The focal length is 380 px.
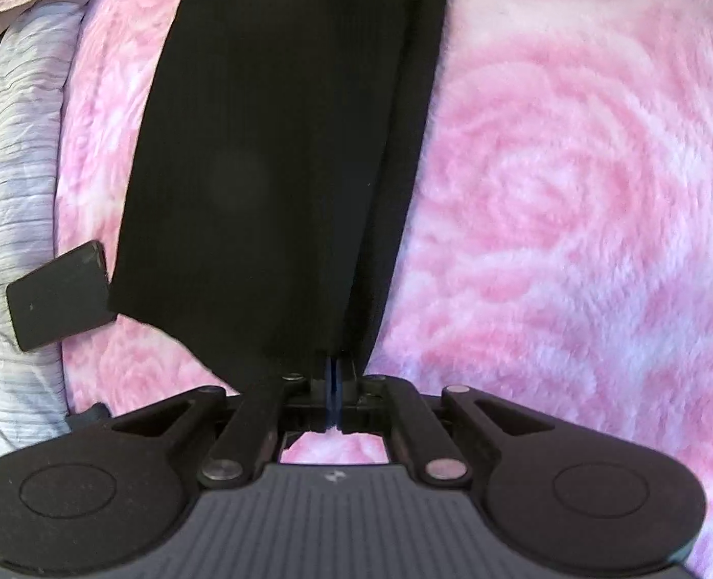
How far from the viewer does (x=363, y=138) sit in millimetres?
166

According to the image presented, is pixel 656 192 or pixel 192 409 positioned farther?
pixel 656 192

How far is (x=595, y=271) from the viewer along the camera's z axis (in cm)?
14.1

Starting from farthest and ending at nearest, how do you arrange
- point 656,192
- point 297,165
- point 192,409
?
point 297,165, point 656,192, point 192,409

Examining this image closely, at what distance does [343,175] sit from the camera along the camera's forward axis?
0.17m

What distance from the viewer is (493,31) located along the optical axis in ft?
0.49

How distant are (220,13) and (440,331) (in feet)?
0.76

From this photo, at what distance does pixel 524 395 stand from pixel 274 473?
13.5 centimetres

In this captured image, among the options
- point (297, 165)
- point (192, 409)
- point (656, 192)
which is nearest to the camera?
point (192, 409)

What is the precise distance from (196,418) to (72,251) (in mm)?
296

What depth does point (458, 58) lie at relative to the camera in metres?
0.16

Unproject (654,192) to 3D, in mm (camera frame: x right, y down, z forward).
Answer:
(131, -41, 124)

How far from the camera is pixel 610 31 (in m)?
0.12

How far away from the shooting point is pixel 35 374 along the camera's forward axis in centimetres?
30.2

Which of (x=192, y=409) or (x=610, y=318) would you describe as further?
(x=610, y=318)

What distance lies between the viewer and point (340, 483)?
0.06m

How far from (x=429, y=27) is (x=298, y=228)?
122 mm

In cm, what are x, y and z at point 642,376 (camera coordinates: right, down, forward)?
(12.8, 3.9, 13.2)

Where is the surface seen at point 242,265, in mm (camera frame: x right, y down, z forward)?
(-63, -13, 206)

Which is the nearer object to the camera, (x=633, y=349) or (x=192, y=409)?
(x=192, y=409)

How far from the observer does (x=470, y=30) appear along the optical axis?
0.15 m

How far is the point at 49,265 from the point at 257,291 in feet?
0.83

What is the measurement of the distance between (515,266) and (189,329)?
0.19m
